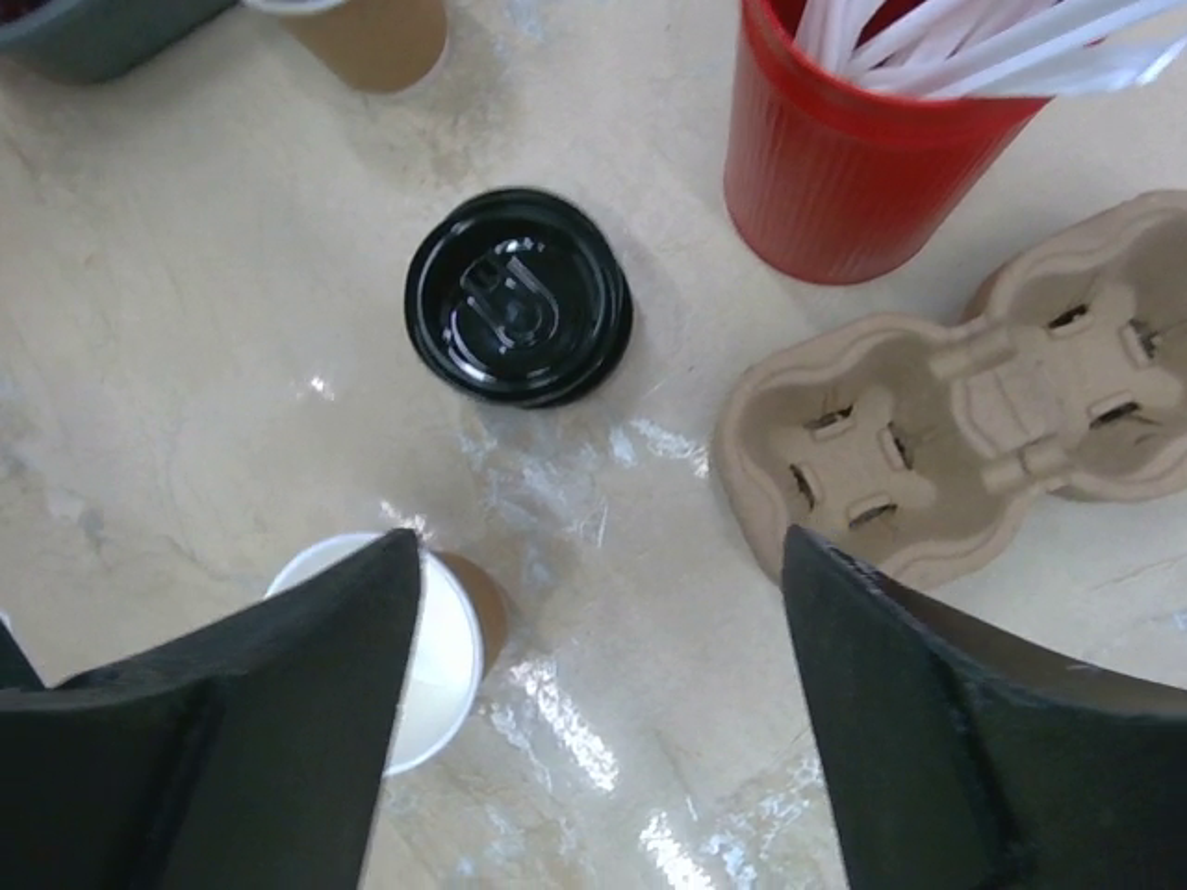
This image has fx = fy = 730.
0.04 meters of clearance, enough for the black lid located at [516, 295]? No.
The black lid located at [516, 295] is how far from the tall red cup located at [846, 175]? Report lengths in m. Around 0.145 meters.
Report the depth value at the black lid located at [516, 295]. Report lengths in m. Around 0.320 meters.
